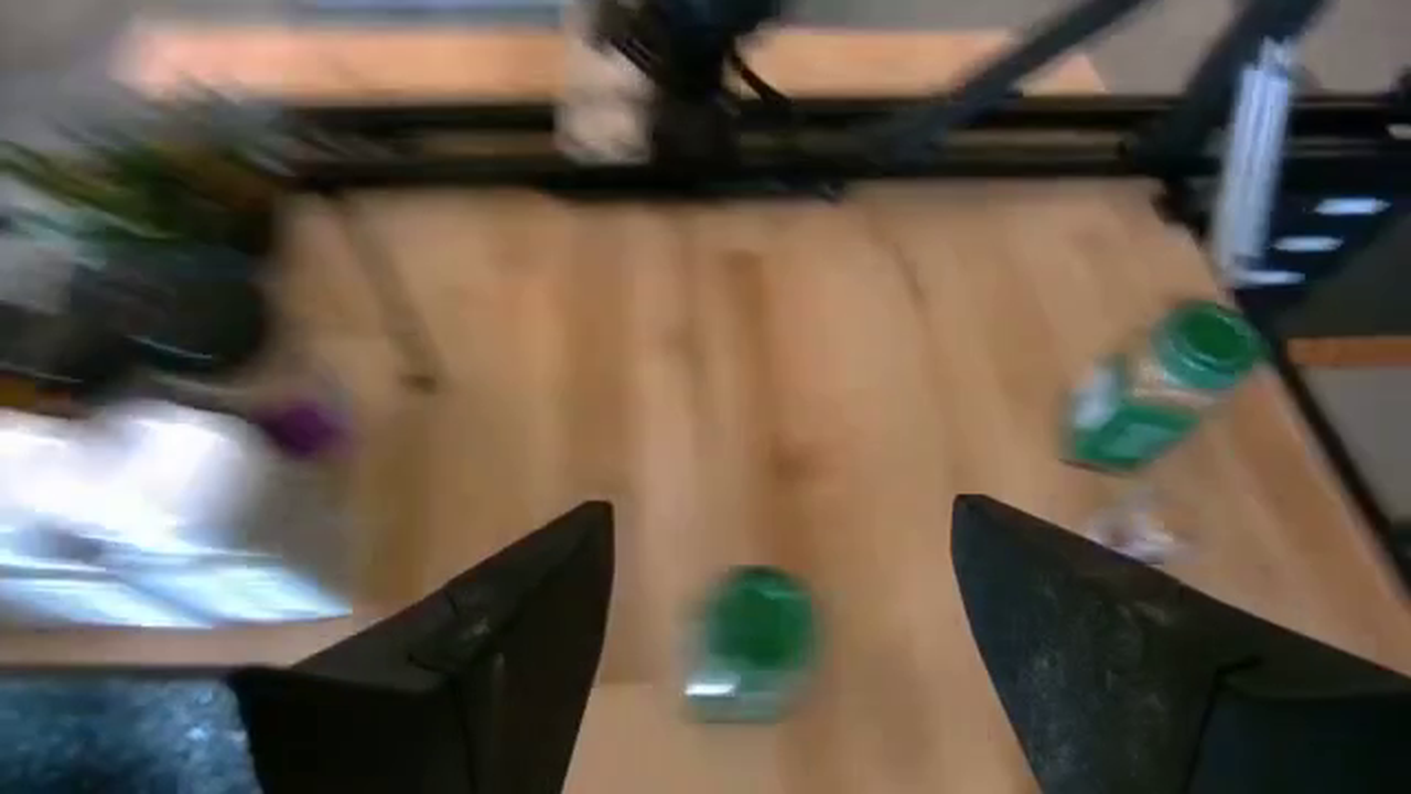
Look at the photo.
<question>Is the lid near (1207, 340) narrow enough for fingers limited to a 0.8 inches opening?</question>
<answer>No.</answer>
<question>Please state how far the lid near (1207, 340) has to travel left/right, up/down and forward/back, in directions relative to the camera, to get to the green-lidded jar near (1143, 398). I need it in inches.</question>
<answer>0.5 inches left, 1.0 inches down and 1.0 inches forward.</answer>
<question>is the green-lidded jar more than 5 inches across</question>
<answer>No.</answer>
